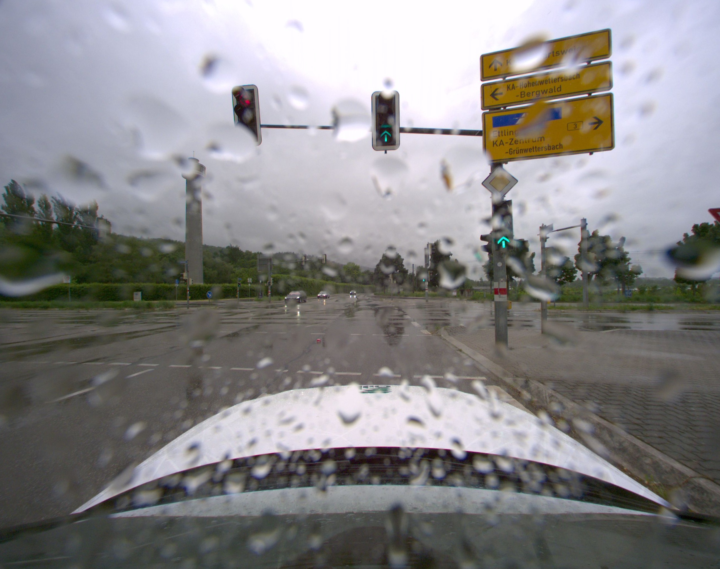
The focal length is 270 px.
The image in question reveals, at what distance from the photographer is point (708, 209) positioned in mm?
5636

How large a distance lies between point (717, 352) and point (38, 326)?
940 inches

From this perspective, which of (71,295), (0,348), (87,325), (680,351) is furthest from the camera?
(71,295)

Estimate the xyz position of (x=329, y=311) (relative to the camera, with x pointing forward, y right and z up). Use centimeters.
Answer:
(1793, -239, -190)

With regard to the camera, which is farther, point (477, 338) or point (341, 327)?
point (341, 327)

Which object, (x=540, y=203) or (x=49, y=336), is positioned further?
(x=49, y=336)

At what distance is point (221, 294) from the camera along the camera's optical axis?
46.8m

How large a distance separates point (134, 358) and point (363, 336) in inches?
226

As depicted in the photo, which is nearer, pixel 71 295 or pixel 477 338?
pixel 477 338

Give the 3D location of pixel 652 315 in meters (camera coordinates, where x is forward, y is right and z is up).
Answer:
(13.53, 14.45, -1.63)

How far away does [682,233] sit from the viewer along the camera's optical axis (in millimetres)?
5964

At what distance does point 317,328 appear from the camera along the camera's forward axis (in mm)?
10446

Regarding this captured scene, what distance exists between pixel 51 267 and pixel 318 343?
11189cm

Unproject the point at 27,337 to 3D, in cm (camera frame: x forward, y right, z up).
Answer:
(961, -1203, -193)

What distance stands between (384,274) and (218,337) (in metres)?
45.3

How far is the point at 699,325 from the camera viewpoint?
10163 mm

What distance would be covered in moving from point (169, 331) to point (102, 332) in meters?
2.84

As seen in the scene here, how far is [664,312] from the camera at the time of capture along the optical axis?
48.4 feet

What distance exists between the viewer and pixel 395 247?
5371 cm

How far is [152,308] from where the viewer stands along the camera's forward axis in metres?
24.4

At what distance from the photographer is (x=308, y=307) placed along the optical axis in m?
22.2

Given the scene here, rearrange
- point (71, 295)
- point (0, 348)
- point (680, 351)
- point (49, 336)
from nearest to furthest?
point (680, 351), point (0, 348), point (49, 336), point (71, 295)

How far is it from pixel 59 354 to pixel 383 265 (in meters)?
47.8
